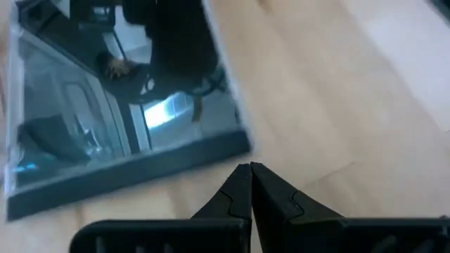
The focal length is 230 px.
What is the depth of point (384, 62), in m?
0.127
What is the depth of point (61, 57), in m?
0.139
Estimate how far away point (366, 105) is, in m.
0.121
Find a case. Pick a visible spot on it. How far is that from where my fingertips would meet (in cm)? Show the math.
Where the fingertips would meet: pixel (248, 169), depth ~ 11.0 cm
Case: pixel (124, 109), depth ~ 12.7 cm
Ahead = object depth - fingertip depth = 12.7 - 11.0 = 1.7 cm
Right of the fingertips ~ -6.7 cm
Down from the fingertips ~ -3.0 cm
Total distance = sqrt(ahead**2 + right**2 + down**2) = sqrt(1.7**2 + (-6.7)**2 + (-3.0)**2) = 7.5 cm
